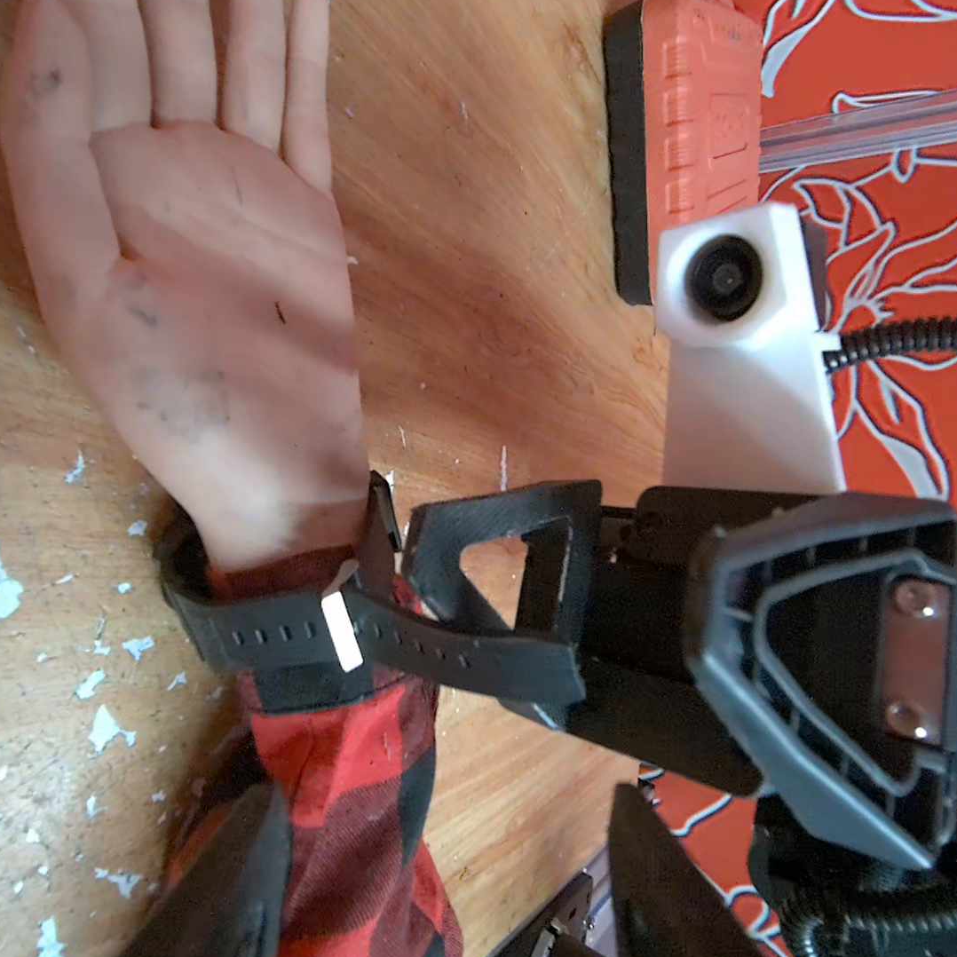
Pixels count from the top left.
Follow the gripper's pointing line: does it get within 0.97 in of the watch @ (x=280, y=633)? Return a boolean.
False
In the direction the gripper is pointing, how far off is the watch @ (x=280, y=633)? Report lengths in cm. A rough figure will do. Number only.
6
